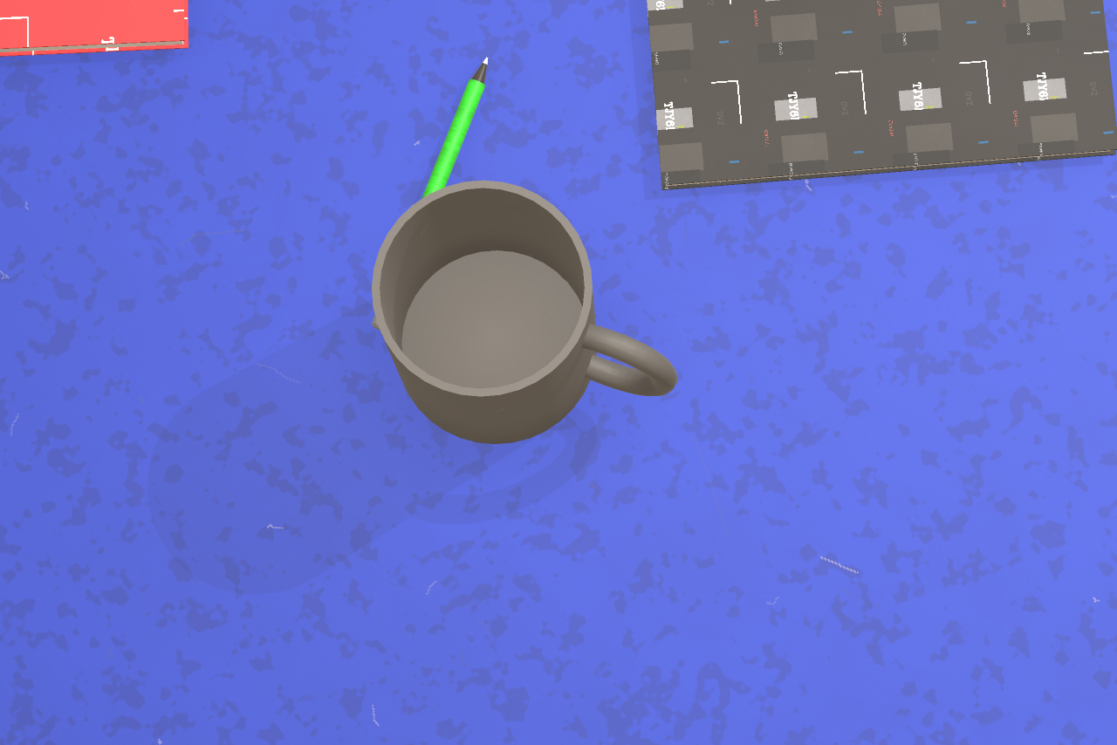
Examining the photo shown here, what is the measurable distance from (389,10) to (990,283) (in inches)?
10.81

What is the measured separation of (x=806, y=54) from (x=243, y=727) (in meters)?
0.360

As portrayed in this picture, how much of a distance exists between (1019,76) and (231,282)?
336 mm

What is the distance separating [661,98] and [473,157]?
0.269 feet

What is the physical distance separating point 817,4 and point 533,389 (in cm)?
23.0

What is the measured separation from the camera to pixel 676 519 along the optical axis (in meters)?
1.285

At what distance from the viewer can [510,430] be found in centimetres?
126.4

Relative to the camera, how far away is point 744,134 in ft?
4.277

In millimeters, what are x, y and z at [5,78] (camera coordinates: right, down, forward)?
(-232, -123, 1327)

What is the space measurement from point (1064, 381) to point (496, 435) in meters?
0.232

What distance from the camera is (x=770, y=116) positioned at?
1.305 m

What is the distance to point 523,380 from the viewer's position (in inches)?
46.61

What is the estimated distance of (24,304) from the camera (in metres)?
1.309

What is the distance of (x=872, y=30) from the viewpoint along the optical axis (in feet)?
4.299

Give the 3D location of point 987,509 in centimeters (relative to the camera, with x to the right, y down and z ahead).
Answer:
(17.4, 5.6, 128.2)

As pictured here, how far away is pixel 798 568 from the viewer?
50.39 inches

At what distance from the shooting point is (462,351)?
1296mm

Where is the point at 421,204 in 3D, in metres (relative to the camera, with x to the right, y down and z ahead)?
(-0.052, -0.063, 1.197)
